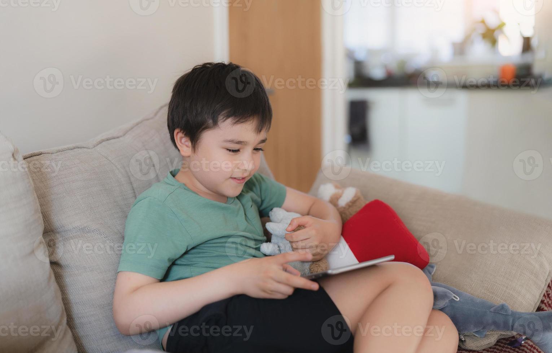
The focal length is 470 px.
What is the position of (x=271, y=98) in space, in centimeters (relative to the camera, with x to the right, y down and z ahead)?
(-3, -44, 266)

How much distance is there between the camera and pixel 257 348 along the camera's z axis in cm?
82

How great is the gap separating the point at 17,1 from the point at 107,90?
371 mm

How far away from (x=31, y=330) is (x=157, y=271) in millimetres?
218

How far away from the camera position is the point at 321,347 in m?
0.83

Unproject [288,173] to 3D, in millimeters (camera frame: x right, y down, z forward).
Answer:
(74, -19, 2852)

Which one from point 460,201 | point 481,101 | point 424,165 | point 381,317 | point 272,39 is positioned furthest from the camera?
point 424,165

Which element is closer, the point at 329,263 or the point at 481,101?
the point at 329,263

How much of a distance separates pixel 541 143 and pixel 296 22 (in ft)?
5.26

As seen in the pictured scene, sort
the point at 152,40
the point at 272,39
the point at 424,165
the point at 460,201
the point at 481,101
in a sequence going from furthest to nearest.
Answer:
the point at 424,165, the point at 481,101, the point at 272,39, the point at 152,40, the point at 460,201

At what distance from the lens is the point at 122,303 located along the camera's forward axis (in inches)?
32.2

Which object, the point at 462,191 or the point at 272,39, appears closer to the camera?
the point at 272,39

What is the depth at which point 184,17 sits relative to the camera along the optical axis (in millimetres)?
1914

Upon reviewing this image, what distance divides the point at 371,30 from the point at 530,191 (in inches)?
100

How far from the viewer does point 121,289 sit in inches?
32.9

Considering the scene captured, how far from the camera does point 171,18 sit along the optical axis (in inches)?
71.4

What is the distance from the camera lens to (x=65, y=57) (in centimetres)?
132

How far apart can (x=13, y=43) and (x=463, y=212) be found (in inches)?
47.7

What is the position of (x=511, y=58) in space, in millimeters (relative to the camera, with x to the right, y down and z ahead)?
(1663, -835, 3307)

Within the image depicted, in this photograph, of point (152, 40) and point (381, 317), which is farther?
point (152, 40)

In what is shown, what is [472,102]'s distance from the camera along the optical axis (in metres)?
3.24

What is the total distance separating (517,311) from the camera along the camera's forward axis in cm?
95

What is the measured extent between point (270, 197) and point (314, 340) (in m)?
0.48
